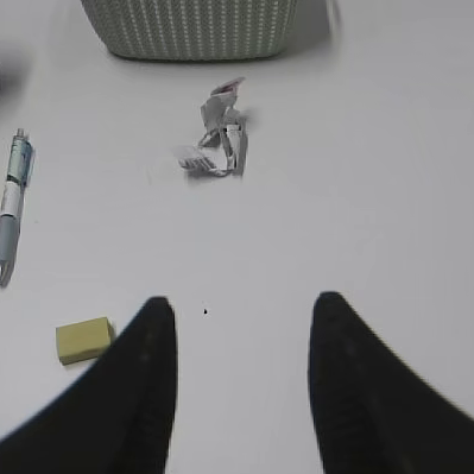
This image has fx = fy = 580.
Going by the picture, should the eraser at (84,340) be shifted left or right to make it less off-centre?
right
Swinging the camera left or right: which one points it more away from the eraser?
right
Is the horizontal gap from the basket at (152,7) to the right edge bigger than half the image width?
yes
